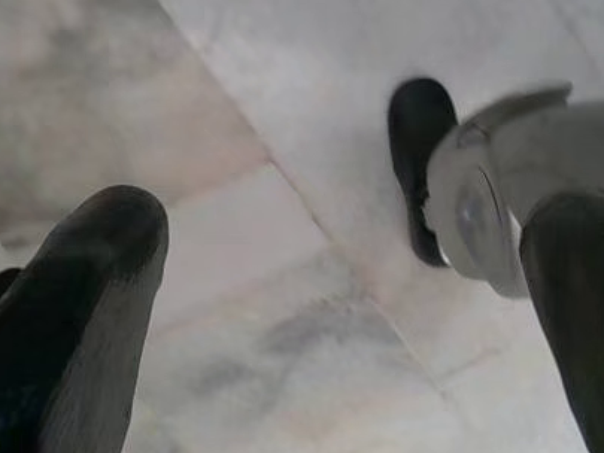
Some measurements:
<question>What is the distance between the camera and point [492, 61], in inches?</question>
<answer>22.6 inches.</answer>
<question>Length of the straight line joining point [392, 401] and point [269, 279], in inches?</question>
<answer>7.2 inches.</answer>
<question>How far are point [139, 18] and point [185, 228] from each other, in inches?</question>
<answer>8.4 inches.</answer>
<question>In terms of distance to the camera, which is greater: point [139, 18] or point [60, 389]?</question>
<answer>Point [139, 18].</answer>
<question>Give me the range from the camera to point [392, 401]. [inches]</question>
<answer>25.0 inches.</answer>
